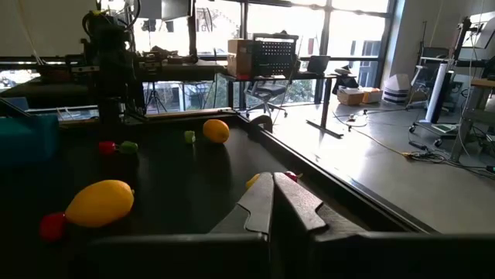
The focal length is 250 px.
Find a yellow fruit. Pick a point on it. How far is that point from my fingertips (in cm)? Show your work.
Where the fingertips would meet: at (276, 183), depth ≈ 10.9 cm
Yellow fruit: at (100, 204), depth ≈ 31.4 cm
Ahead = object depth - fingertip depth = 31.4 - 10.9 = 20.5 cm
Right of the fingertips ≈ -20.2 cm
Down from the fingertips ≈ 6.3 cm
Distance = √(ahead² + right² + down²) = √(20.5² + (-20.2)² + 6.3²) = 29.5 cm
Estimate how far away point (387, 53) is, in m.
5.022
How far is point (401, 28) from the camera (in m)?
4.749
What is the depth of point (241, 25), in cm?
343.2
